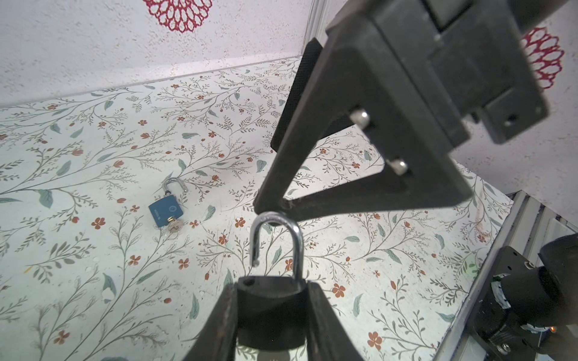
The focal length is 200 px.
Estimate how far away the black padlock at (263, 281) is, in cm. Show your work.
Real size ~ 3.1 cm
Edges: (238, 281), (304, 281)
Size in the image = 304 - 238 = 66 px
Depth = focal length * real size / size in the image = 200 * 3.1 / 66 = 9.4 cm
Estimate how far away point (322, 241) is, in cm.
32.2
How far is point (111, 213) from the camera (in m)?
0.30
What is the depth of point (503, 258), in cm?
34.7
